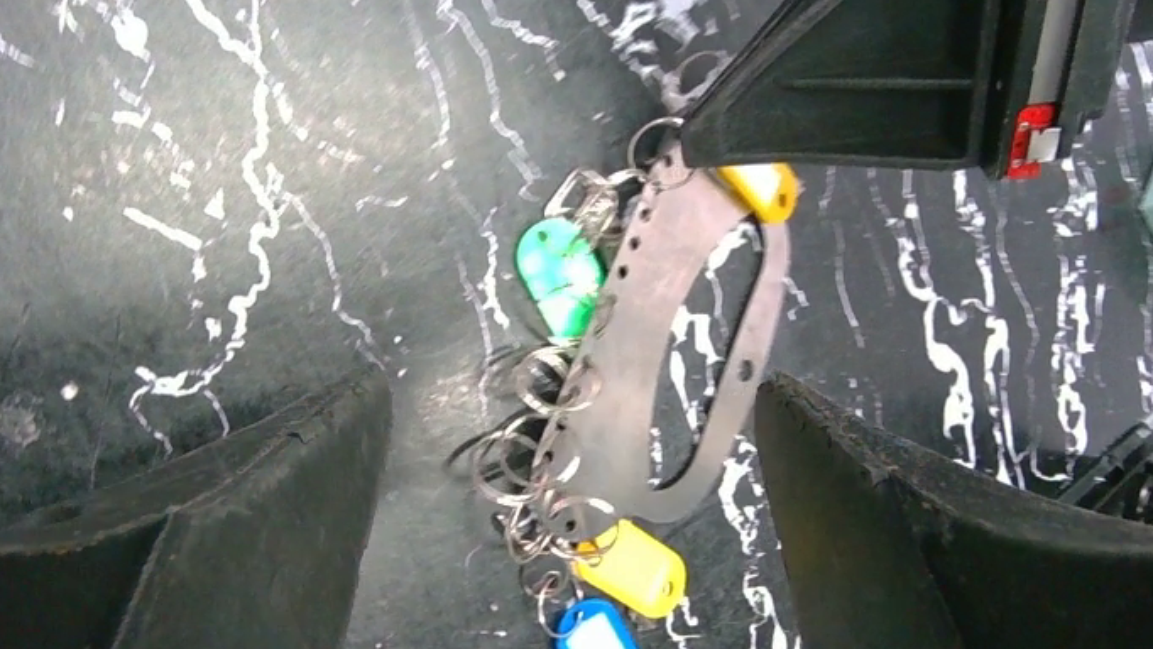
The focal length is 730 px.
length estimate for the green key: 1.4 inches
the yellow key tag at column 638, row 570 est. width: 0.9 inches
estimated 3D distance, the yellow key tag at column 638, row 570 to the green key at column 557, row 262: 4.1 inches
